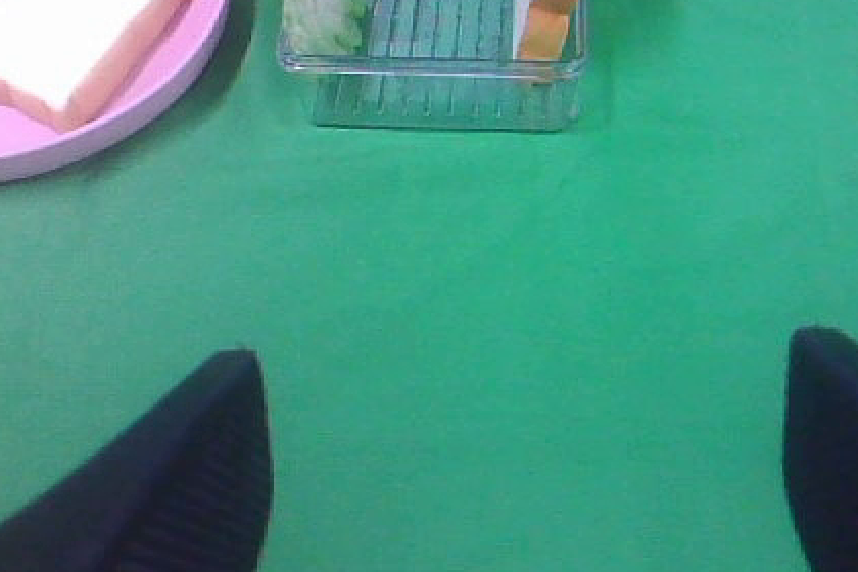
side offset from the fingertips to the tray located at <427, 68> (meters; positive means right): -0.030
camera-to-bread located at <33, 19> distance (meters): 0.468
the bread located at <33, 19> sideways distance from gripper (meters; use signs: + is right): -0.211
the tray located at <427, 68> ahead of fingertips along the approach axis (meters): 0.314
